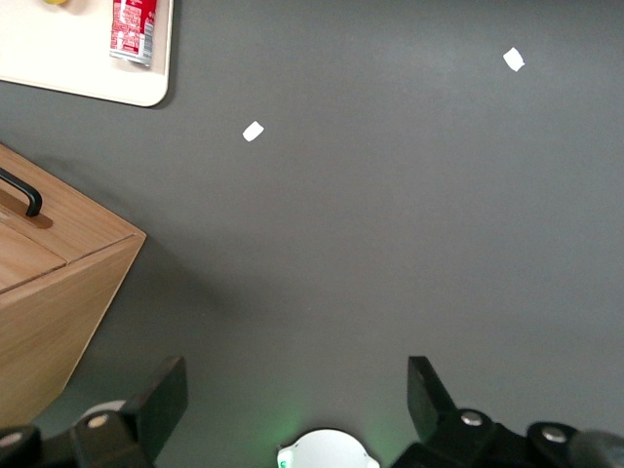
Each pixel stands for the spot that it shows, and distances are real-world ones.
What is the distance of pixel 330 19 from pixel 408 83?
138 mm

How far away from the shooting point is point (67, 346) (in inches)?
21.83

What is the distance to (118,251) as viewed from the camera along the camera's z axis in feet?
1.703

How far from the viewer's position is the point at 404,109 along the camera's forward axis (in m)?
0.532

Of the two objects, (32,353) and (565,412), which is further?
(565,412)

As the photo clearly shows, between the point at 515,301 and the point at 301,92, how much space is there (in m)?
0.461

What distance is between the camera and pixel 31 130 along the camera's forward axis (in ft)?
1.859

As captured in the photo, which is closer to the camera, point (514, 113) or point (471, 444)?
point (471, 444)

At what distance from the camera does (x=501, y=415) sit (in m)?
0.645

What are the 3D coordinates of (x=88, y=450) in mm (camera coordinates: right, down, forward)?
(-51, 48, 82)

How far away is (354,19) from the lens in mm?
506

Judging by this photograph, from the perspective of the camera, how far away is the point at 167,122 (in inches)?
21.78

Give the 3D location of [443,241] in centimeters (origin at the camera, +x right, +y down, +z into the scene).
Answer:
(19.4, 1.1, 57.6)

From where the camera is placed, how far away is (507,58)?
509 millimetres

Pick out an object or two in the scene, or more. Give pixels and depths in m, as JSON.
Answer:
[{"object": "cabinet", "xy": [49, 283], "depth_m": 0.392}]

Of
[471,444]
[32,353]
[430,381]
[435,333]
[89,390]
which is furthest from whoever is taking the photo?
[89,390]

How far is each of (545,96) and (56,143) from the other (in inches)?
28.41

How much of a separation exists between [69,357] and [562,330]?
794 millimetres
